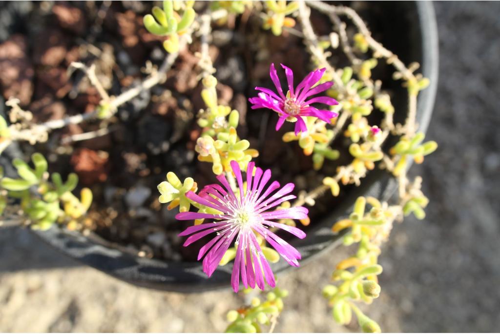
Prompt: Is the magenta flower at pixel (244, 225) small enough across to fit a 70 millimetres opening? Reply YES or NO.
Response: YES.

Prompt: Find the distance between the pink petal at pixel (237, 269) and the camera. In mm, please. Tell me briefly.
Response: Looking through the camera, the pink petal at pixel (237, 269) is about 156 millimetres away.

